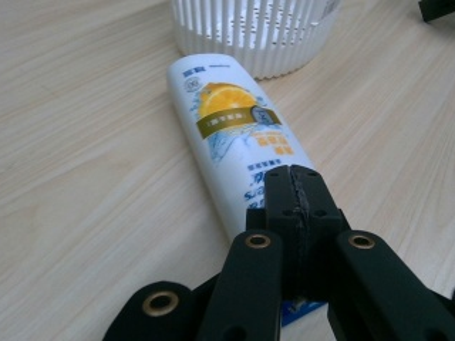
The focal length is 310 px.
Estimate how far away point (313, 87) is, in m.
0.253
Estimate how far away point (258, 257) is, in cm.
6.5
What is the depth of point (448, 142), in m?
0.238
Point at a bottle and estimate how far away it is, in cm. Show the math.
Position in the image: (239, 132)
Opposite edges: (193, 154), (281, 117)
Span in the image = √((281 − 193)² + (154 − 117)²) = 95 px
Actual span ≈ 5.4 cm
Depth = focal length × actual span / span in the image = 310 × 5.4 / 95 = 17.6 cm
